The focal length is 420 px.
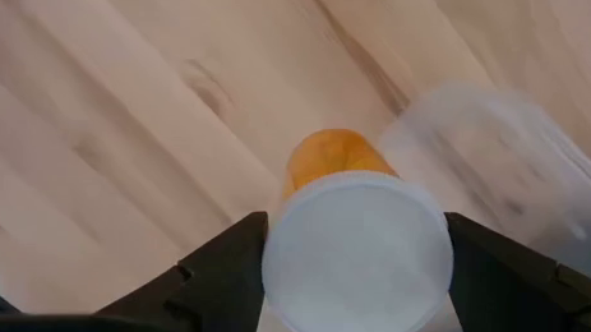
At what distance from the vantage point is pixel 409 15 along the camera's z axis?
0.221 metres

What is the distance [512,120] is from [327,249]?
192mm

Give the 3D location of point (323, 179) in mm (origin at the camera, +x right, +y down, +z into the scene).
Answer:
(6, 3, 92)

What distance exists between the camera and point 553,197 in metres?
0.248

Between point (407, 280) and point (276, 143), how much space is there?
176mm

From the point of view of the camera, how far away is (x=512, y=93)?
0.229m

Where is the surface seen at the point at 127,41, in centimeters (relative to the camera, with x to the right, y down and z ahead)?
(-9.9, -7.3, 24.8)

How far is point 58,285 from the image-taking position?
1.076 feet

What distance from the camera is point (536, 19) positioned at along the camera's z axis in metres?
0.213

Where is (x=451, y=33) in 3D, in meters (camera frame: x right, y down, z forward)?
(0.086, -0.073, 0.222)

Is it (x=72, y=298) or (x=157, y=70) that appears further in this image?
(x=72, y=298)

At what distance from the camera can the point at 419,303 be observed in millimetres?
94

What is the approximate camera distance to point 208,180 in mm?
276

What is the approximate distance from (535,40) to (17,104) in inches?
12.41

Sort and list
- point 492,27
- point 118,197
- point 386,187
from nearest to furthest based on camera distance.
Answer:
point 386,187, point 492,27, point 118,197

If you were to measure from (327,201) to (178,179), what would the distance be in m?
0.207

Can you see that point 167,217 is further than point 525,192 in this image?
Yes

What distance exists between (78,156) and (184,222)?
0.267ft

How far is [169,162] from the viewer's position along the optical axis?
10.83 inches

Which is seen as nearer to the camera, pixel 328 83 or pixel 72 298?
pixel 328 83

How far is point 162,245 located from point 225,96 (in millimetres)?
121

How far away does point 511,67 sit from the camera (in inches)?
8.80

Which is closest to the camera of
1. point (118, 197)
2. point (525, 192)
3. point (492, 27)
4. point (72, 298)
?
point (492, 27)
